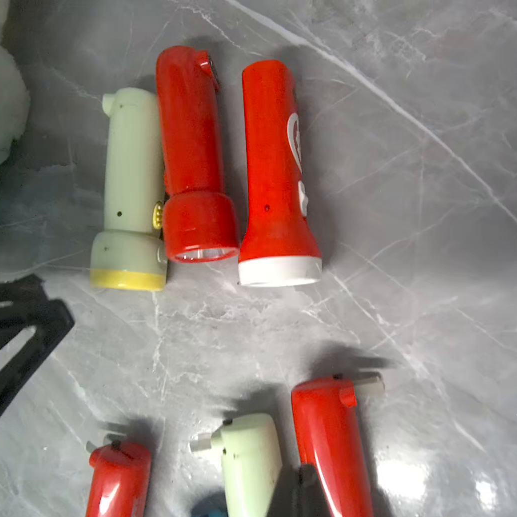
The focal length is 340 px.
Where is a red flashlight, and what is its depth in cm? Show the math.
Pixel: (278, 251)
Edge pixels: (280, 62), (280, 285)
Span in the image = 285 − 62 = 223 px
Physical span ≈ 11.8 cm
Depth = focal length × physical span / span in the image = 340 × 11.8 / 223 = 18.0 cm
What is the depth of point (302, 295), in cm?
21.7
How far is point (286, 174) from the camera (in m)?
0.184
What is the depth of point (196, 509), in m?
0.244
